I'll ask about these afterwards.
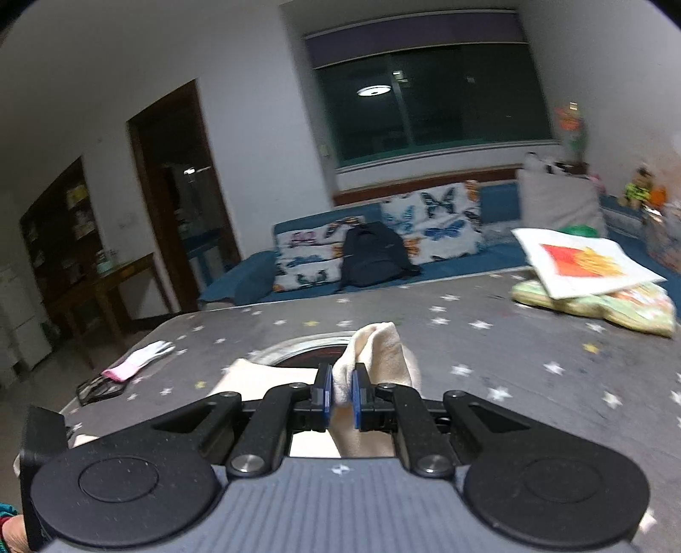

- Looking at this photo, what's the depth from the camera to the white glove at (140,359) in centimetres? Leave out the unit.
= 60
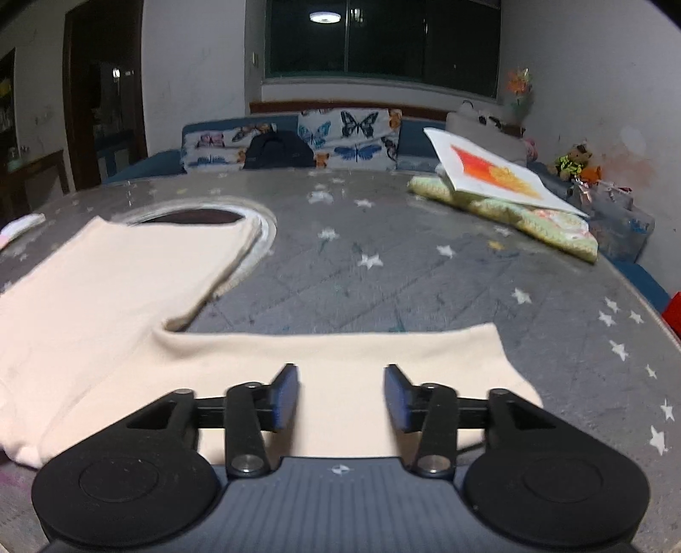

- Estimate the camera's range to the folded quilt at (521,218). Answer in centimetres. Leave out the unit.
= 38
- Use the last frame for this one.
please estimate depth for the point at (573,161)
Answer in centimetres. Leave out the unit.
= 139
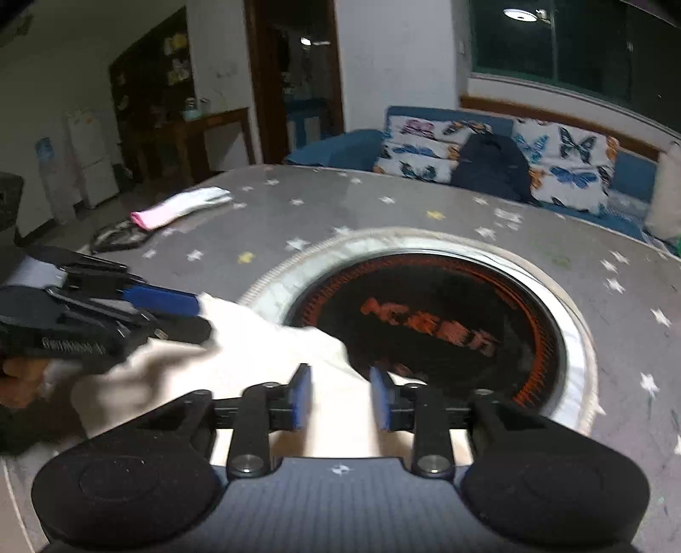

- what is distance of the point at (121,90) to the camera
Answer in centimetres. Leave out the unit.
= 296
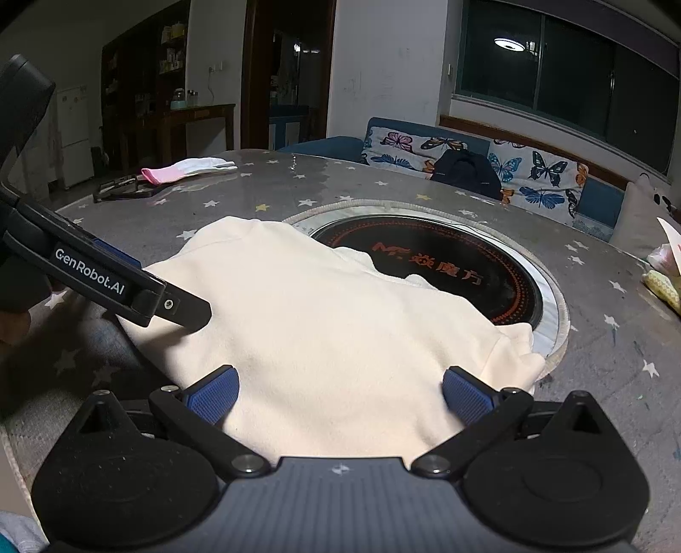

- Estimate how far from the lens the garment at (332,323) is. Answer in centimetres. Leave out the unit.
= 17
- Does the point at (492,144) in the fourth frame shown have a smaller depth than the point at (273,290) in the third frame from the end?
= Nope
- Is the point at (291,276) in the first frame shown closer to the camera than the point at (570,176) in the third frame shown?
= Nope
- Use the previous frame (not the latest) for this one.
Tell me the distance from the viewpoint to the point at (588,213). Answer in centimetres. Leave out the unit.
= 117
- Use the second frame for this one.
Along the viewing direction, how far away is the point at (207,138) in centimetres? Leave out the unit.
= 165
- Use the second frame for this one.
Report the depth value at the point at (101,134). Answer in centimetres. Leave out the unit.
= 228
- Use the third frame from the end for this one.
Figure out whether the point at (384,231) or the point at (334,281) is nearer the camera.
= point at (334,281)
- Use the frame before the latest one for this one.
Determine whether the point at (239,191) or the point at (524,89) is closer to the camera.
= point at (239,191)
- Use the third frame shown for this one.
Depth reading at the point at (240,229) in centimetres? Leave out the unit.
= 41
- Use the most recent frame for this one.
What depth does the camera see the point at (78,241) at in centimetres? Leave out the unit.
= 10
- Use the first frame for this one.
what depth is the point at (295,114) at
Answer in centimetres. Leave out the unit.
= 193
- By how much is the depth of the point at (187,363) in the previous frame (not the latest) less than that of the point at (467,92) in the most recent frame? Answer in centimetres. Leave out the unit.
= 186
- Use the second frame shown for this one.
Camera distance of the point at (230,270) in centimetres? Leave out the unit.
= 27
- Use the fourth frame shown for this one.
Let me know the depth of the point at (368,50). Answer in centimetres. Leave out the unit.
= 166
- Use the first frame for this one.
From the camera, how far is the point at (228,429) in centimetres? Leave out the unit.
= 8
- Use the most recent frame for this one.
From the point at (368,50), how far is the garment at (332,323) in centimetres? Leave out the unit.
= 223
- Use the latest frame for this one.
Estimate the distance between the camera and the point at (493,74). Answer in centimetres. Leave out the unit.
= 189
